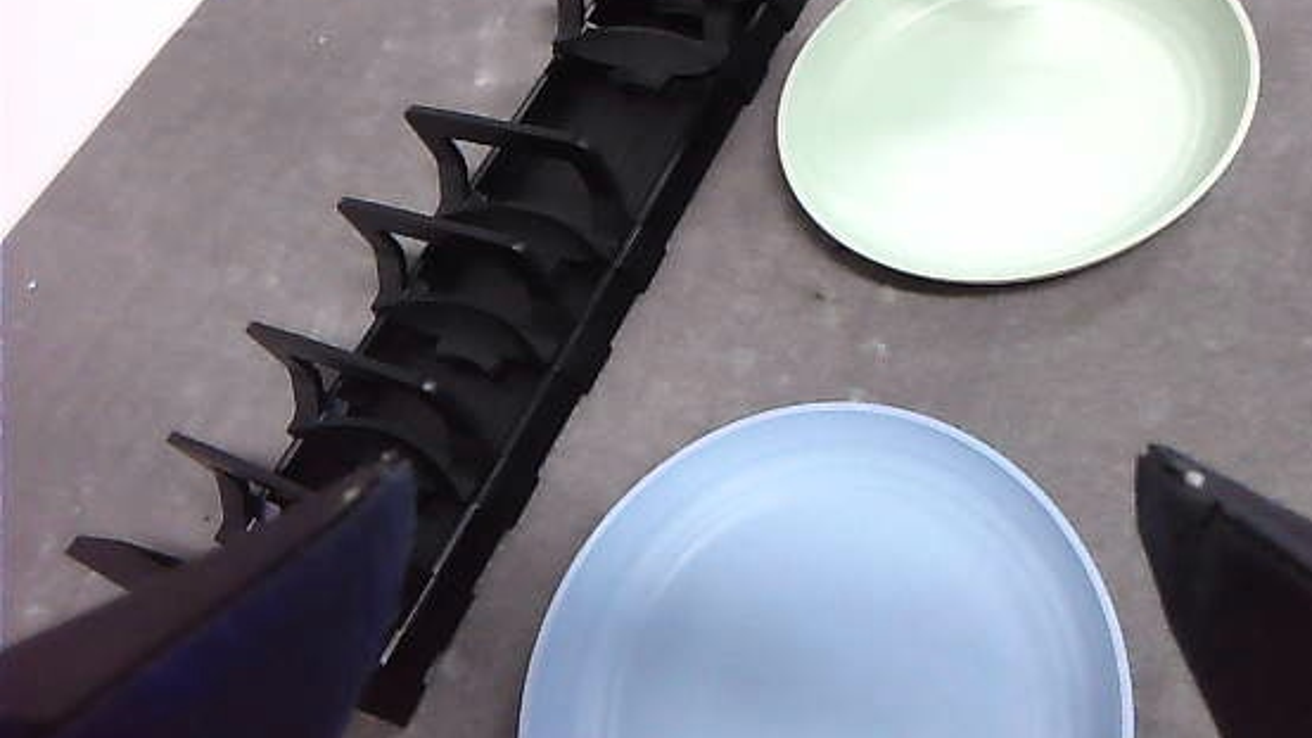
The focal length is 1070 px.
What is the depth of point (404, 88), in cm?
61.4
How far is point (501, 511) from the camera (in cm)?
43.1
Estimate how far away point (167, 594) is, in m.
0.09
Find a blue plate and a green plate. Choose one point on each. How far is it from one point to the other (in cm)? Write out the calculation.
Blue plate: pixel (833, 622), depth ≈ 37.1 cm
Green plate: pixel (1021, 105), depth ≈ 47.5 cm
Offset across the image ≈ 21.3 cm
Depth offset = 47.5 - 37.1 = 10.4 cm
Straight-line distance = √(offset across the image² + depth offset²) = √(21.3² + 10.4²) = 23.7 cm
